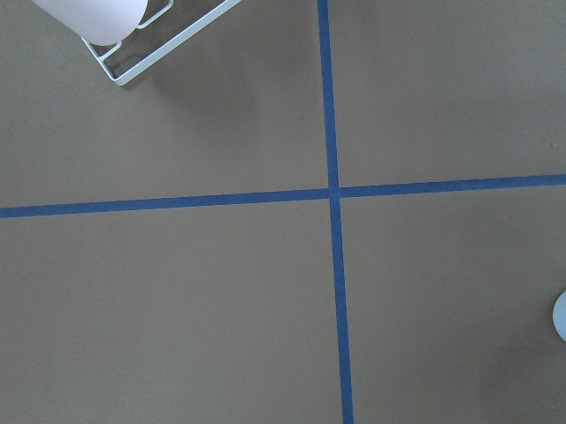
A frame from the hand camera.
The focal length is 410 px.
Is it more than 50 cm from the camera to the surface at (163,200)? no
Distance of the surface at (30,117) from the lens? 41.4 cm
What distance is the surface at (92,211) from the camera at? 40.6 cm
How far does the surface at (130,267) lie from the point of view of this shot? 40.2 cm
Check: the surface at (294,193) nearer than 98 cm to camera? yes
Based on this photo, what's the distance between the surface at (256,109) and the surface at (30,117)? 23.0 cm
